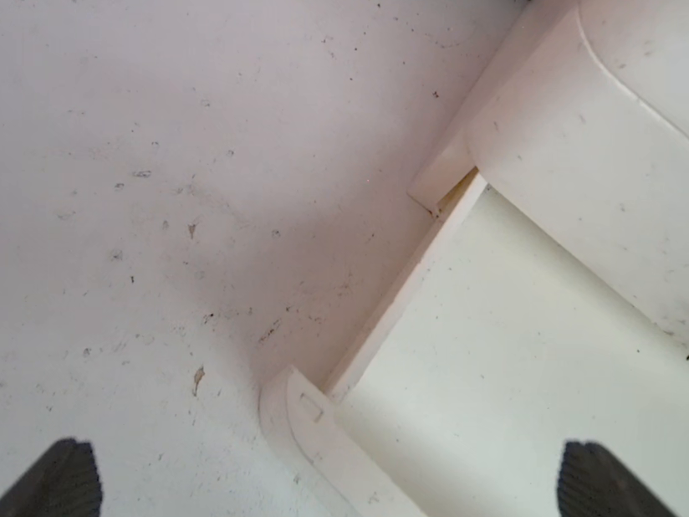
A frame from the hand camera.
Input: Can you tell how far the point at (119, 5) is from the camera?
Output: ~11.1 inches
Input: Can you tell how far the point at (211, 89) is from the camera?
Output: ~11.2 inches
Input: Can you tell how far the point at (283, 6) is from the camera?
Output: ~12.1 inches
Input: Can you tell how far the point at (457, 360) is from the camera?
Output: ~11.1 inches
Input: Can you tell how far the point at (218, 182) is from the camera?
Output: ~10.8 inches
Input: Can you tell how far the point at (237, 203) is from the camera?
Output: ~10.8 inches
Input: How much distance separates the camera from the point at (480, 186)?
Output: ~8.7 inches
Input: Say how far the point at (218, 182) is from the point at (283, 6).
Output: ~4.3 inches
